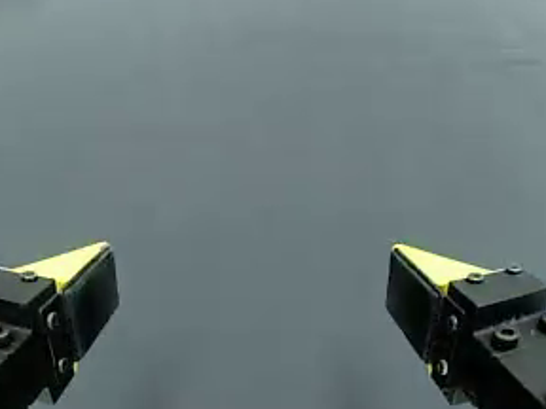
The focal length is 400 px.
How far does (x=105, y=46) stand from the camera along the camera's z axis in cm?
35.8

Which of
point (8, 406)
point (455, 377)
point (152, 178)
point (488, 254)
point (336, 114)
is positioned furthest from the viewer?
point (336, 114)

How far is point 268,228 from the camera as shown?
26.1 cm

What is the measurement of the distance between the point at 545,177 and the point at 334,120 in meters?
0.184

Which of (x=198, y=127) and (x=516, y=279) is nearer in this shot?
(x=516, y=279)

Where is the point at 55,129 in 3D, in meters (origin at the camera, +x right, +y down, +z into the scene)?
(-0.185, -0.057, 0.303)

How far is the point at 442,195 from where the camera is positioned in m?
0.270

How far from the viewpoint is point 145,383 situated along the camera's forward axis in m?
0.209

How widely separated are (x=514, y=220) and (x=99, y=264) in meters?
0.271

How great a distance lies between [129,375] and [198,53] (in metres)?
0.278

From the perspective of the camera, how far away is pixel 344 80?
0.328 metres

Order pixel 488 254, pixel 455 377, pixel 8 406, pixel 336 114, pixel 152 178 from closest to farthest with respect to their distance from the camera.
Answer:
pixel 8 406
pixel 455 377
pixel 488 254
pixel 152 178
pixel 336 114

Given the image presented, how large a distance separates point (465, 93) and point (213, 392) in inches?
12.05

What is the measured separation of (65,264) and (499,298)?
101mm

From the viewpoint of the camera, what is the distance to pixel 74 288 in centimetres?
8.5

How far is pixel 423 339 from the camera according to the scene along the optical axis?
0.094m

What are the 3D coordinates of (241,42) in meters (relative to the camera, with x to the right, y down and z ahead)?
(-0.029, -0.152, 0.355)

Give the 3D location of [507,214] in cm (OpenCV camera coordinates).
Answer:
(17.0, 1.6, 25.9)

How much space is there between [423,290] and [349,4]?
1.242ft

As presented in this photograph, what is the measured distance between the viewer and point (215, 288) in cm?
24.1

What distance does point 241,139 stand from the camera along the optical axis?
0.297m

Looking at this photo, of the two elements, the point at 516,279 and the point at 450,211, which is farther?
the point at 450,211

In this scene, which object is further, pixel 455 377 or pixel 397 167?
pixel 397 167
